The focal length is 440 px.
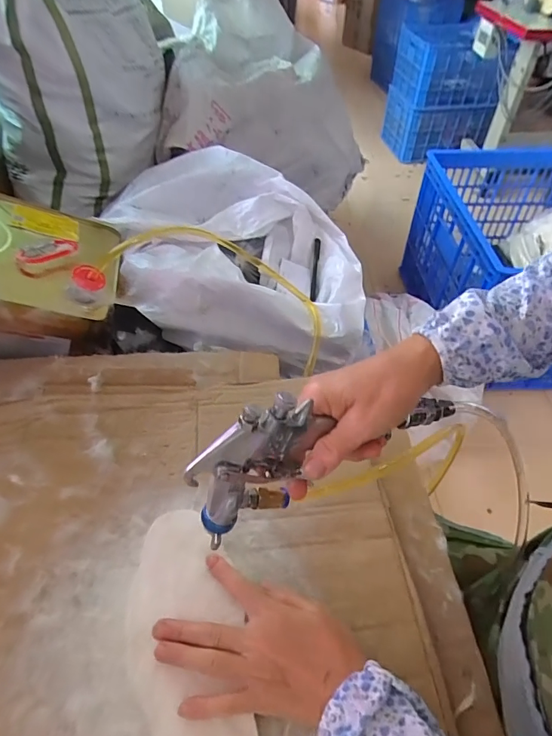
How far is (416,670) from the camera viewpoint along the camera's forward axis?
360mm

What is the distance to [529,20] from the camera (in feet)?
6.257

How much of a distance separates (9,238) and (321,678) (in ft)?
2.233

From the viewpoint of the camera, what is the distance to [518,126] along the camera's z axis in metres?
2.049

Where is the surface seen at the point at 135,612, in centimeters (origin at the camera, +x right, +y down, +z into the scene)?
(-12.1, 20.9, 37.3)

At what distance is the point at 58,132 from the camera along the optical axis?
86.1 cm

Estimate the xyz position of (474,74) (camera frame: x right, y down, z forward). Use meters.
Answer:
(0.986, -1.457, 2.159)

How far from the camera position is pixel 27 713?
33.5cm

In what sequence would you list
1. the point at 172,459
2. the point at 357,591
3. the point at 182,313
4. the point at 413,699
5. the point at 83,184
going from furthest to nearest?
1. the point at 83,184
2. the point at 182,313
3. the point at 172,459
4. the point at 357,591
5. the point at 413,699

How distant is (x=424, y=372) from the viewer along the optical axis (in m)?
0.297

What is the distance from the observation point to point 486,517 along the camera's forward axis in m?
1.218

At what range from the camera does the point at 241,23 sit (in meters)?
1.063

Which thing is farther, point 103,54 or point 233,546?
point 103,54

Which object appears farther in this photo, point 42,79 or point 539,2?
point 539,2

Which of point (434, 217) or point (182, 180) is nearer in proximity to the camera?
point (182, 180)

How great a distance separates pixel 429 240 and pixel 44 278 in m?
1.339

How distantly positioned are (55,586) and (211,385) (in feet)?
0.885

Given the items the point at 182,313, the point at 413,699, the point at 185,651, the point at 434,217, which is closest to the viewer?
the point at 413,699

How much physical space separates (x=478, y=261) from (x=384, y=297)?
10.99 inches

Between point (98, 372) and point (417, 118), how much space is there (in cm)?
235.5

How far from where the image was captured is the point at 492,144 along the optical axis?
2.123 m

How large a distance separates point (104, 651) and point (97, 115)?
91.7 cm

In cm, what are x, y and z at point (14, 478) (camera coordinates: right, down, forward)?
(-26.9, 11.3, 44.7)
